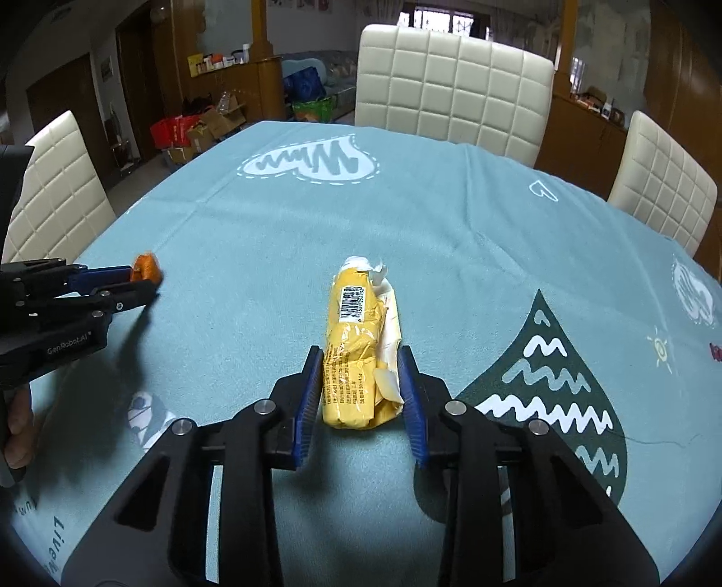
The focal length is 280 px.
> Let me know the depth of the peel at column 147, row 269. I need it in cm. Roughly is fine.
16 centimetres.
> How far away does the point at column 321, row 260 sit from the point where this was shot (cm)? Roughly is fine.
19 centimetres.
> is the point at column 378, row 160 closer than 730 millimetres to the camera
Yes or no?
Yes.
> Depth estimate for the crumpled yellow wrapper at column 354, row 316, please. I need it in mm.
126 millimetres.
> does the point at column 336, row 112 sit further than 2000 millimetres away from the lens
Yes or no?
Yes.
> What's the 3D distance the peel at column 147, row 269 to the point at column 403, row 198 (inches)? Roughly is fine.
9 inches.
